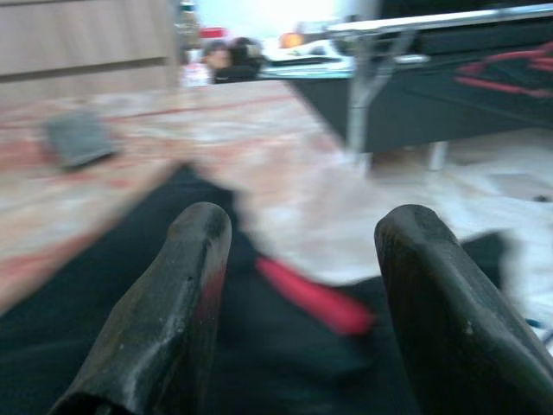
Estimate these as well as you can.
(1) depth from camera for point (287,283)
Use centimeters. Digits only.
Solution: 17.5
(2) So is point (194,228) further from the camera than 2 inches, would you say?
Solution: yes
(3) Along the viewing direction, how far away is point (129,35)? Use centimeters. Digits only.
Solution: 86.6
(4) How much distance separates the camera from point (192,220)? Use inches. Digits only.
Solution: 3.4
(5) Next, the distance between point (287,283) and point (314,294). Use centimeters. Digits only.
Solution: 1.5
